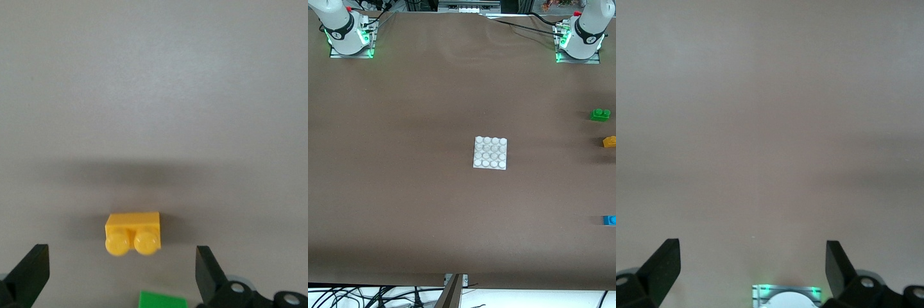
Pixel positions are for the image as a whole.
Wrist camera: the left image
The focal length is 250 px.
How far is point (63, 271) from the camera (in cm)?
33.8
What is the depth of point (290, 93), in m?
0.285
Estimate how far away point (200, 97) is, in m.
0.290
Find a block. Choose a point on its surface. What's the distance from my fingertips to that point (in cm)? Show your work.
Where the fingertips would meet: at (123, 250), depth ≈ 16.4 cm
Block: at (132, 234), depth ≈ 28.7 cm
Forward = object depth - fingertip depth = 28.7 - 16.4 = 12.3 cm
Right of the fingertips ≈ 0.2 cm
Down from the fingertips ≈ 2.7 cm
Total distance = √(forward² + right² + down²) = √(12.3² + 0.2² + 2.7²) = 12.6 cm
